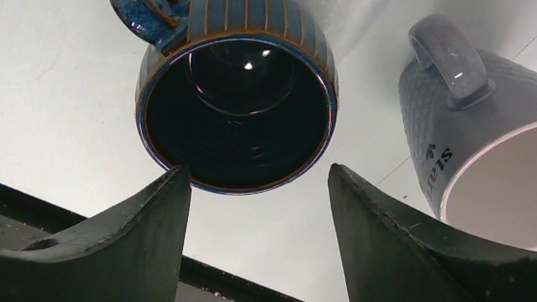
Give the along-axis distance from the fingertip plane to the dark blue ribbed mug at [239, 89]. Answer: Roughly 6.0 cm.
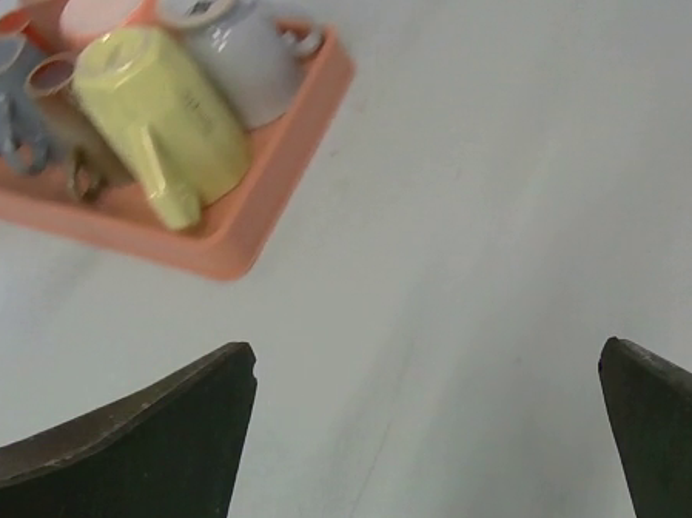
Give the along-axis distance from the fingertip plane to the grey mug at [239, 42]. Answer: Roughly 32.2 cm.
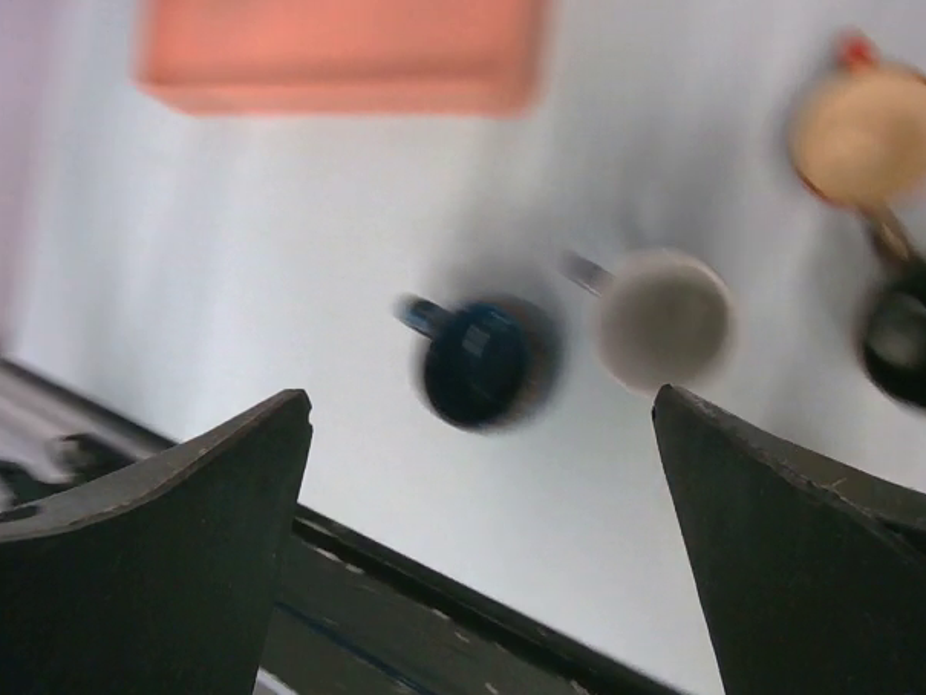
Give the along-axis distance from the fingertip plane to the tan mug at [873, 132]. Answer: Roughly 16.2 cm.
